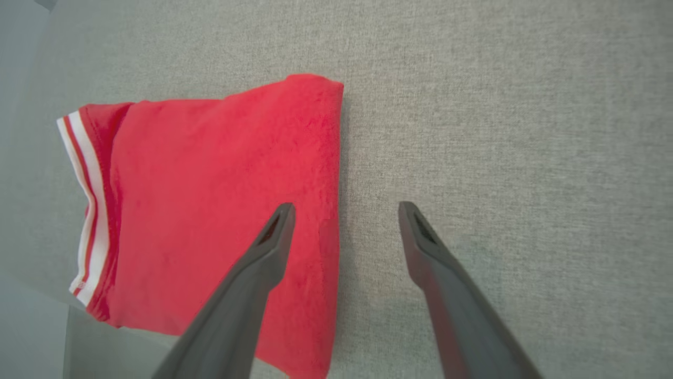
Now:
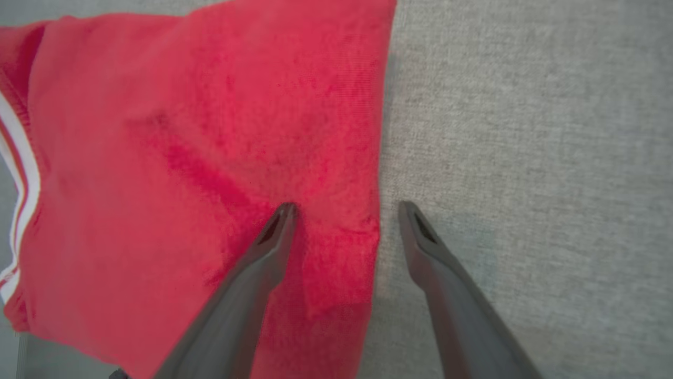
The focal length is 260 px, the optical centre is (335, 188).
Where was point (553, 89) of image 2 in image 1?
[438, 121]
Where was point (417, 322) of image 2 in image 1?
[374, 275]
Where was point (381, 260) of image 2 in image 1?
[348, 237]
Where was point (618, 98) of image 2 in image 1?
[477, 121]
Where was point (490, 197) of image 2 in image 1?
[407, 190]
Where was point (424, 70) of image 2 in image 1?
[362, 117]
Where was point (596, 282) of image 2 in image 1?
[477, 235]
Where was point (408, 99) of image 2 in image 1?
[354, 135]
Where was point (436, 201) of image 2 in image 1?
[377, 196]
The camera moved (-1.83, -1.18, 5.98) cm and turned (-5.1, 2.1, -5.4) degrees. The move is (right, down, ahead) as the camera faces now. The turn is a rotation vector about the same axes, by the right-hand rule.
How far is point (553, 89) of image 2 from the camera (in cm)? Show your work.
In image 1: (438, 121)
Lens distortion: too large to triangulate
Depth by eye ≈ 8.7 cm
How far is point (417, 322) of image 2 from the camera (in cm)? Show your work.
In image 1: (374, 275)
Lens distortion: small
Corrected for the turn = (374, 275) rotated by (5.1, -2.1, 5.4) degrees = (356, 252)
Parallax in y = 252 − 322 = -70 px
Pixels from centre = 252 − 188 = 64 px
Depth = (focal length × move down − pixels from centre × move ahead) ÷ parallax = (260 × (-1.18) − 64 × 5.98) ÷ (-70) = (-306.8 − 382.72) ÷ (-70) = -689.52 ÷ (-70) = 9.9 cm
